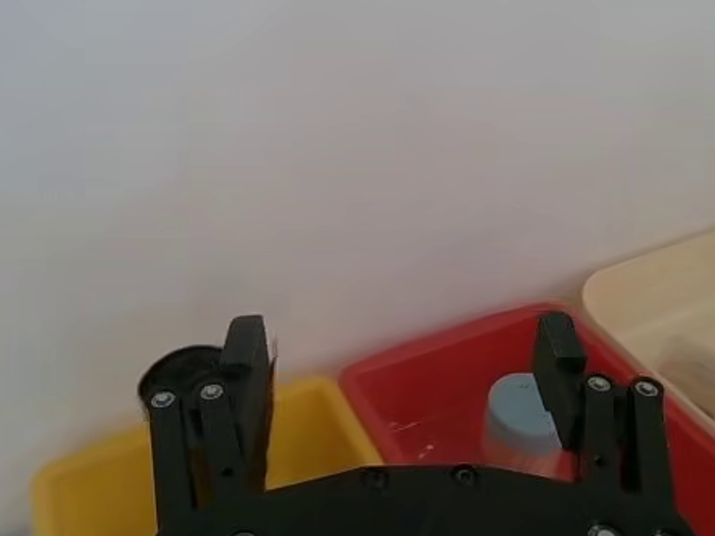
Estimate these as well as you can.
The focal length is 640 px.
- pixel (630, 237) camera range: 0.515 metres
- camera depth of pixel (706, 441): 0.381 metres
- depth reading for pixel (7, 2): 0.274 metres
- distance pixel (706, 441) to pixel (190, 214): 0.338 metres
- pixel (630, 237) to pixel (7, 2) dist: 0.454 metres
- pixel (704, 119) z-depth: 0.481 metres
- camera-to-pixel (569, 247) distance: 0.491 metres
